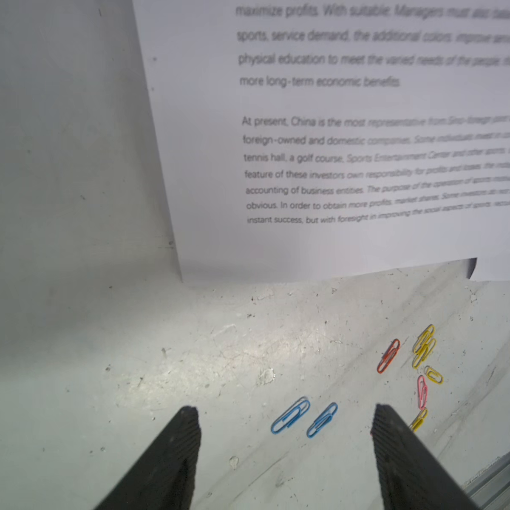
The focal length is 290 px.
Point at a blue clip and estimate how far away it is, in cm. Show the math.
Location: (327, 415)
Endpoints: (308, 436), (337, 404)
Size in the image = sqrt((337 - 308)**2 + (436 - 404)**2) = 43 px
Physical size ~ 2.8 cm
Depth = focal length * physical size / size in the image = 290 * 2.8 / 43 = 18.9 cm
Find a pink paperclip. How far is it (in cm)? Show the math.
Location: (420, 381)
Endpoints: (422, 375), (422, 409)
Size in the image = 409 - 375 = 34 px
Physical size ~ 2.9 cm
Depth = focal length * physical size / size in the image = 290 * 2.9 / 34 = 24.7 cm
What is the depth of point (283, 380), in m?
0.176
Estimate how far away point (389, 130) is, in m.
0.112
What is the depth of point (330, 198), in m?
0.136
